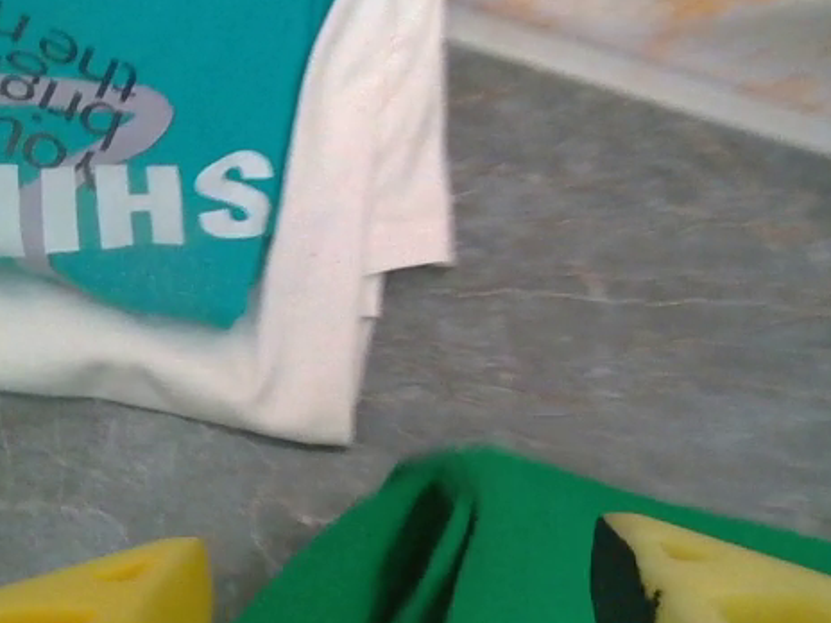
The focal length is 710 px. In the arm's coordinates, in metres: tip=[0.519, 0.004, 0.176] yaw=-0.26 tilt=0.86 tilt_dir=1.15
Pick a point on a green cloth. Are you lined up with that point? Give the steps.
Green cloth: at (505, 597)
Spot straight below the gripper: (322, 573)
Offset right in the picture ≈ 0.060 m
Offset up in the picture ≈ -0.007 m
Picture right, in the arm's axes = (cos(yaw), sin(yaw)) = (cos(-0.26), sin(-0.26)) = (0.966, -0.257)
Picture up, in the arm's axes = (-sin(yaw), cos(yaw)) = (0.257, 0.966)
Move = offset right × picture right + offset up × picture up = 0.060 × (0.966, -0.257) + (-0.007) × (0.257, 0.966) = (0.056, -0.022) m
New position = tip + move = (0.519, 0.004) + (0.056, -0.022) = (0.575, -0.018) m
Distance to move = √(0.056² + (-0.022)²) = 0.060 m
Lined up (within 0.02 m)? 0.060 ≥ 0.02, so no
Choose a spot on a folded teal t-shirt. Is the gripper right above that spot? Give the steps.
Folded teal t-shirt: at (42, 42)
Spot straight below the gripper: (322, 573)
Offset right in the picture ≈ -0.107 m
Offset up in the picture ≈ 0.174 m
Picture right, in the arm's axes = (cos(yaw), sin(yaw)) = (cos(-0.26), sin(-0.26)) = (0.966, -0.257)
Picture up, in the arm's axes = (-sin(yaw), cos(yaw)) = (0.257, 0.966)
Move = offset right × picture right + offset up × picture up = -0.107 × (0.966, -0.257) + 0.174 × (0.257, 0.966) = (-0.059, 0.196) m
New position = tip + move = (0.519, 0.004) + (-0.059, 0.196) = (0.460, 0.200) m
Distance to move = √((-0.059)² + 0.196²) = 0.205 m
Lined up (within 0.02 m)? 0.205 ≥ 0.02, so no
